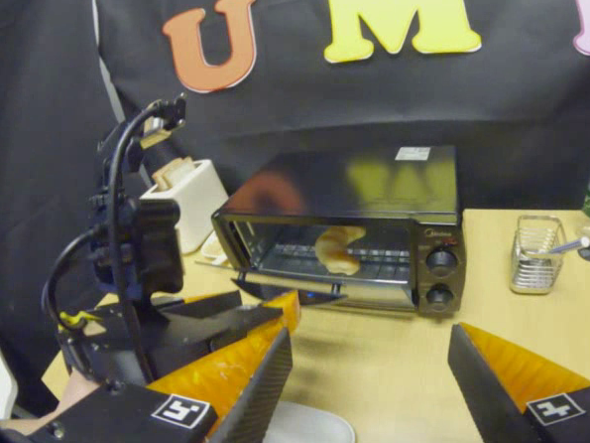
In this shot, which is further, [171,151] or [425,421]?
[171,151]

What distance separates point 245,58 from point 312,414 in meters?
0.848

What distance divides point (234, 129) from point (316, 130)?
0.248 m

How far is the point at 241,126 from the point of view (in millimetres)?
838

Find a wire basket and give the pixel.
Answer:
[536, 253]

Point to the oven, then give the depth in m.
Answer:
(364, 192), 0.406 m

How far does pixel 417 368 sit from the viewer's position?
35.5cm

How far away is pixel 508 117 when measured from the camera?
1.742ft

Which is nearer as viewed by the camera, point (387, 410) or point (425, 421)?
point (425, 421)

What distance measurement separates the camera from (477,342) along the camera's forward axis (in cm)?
10.8

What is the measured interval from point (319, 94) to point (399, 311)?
22.35 inches

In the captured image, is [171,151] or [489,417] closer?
[489,417]

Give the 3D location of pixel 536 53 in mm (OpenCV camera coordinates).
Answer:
(470, -397, 420)

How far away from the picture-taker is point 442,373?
33.2 cm

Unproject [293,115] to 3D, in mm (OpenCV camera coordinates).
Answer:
(-14, -297, 762)

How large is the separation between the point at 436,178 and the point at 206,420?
1.324 ft

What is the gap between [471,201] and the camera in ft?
2.204

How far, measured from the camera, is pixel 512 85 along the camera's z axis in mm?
489

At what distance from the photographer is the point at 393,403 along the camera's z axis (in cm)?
32.1
